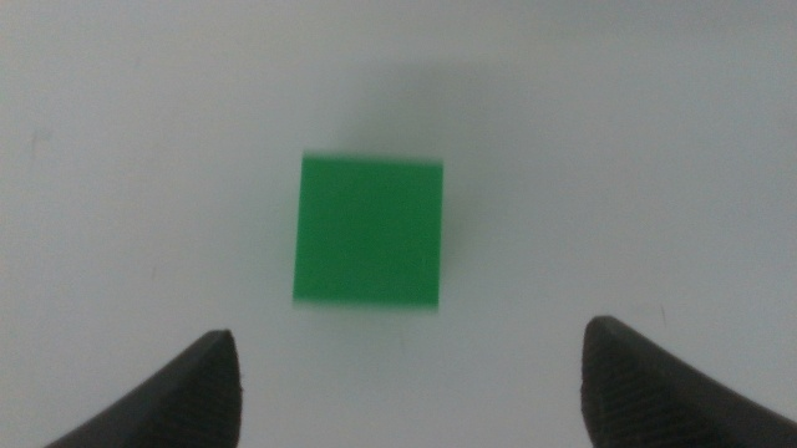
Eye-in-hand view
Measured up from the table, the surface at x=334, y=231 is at 0.05m.
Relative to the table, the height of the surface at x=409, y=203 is 0.05m.
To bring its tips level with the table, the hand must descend 0.12m.
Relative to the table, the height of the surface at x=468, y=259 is 0.00m.
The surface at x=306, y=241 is 0.05m above the table.
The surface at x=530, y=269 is 0.00m above the table.
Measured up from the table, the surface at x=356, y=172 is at 0.05m.
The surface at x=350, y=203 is 0.05m above the table.
